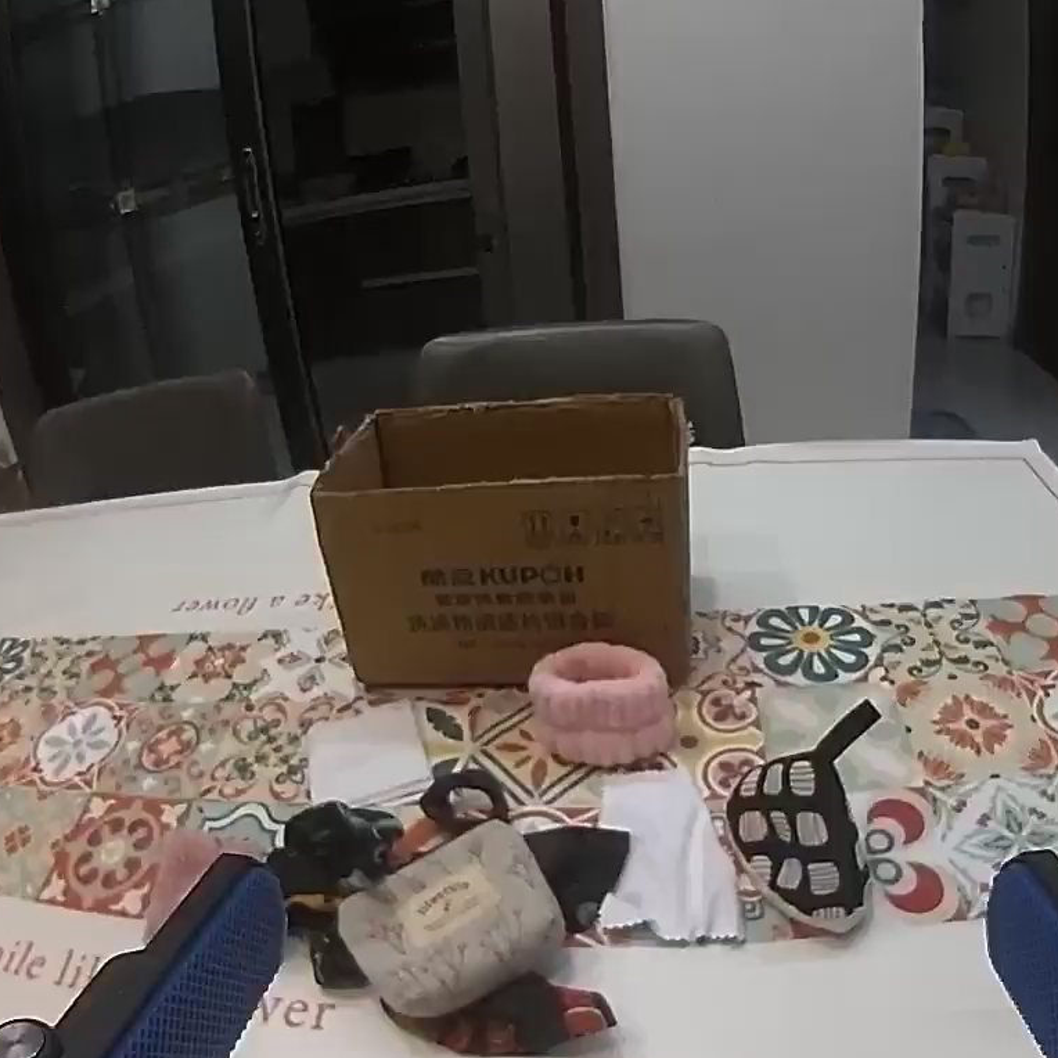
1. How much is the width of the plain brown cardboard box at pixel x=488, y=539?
224 millimetres
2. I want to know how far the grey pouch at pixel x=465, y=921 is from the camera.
365 millimetres
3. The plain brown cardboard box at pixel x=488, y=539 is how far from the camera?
495 millimetres
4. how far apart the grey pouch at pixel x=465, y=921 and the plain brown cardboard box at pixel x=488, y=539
224 millimetres
